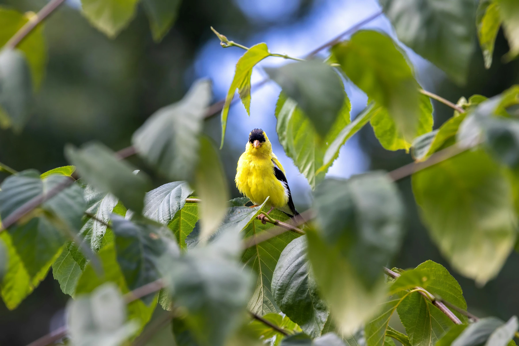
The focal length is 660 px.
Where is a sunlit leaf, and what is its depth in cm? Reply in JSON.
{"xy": [382, 76], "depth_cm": 47.2}
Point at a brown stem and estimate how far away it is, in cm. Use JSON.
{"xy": [442, 100], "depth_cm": 63.7}
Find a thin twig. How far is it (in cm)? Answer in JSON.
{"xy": [429, 297], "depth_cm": 67.6}
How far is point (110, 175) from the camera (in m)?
0.43
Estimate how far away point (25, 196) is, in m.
0.49
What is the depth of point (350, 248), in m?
0.41
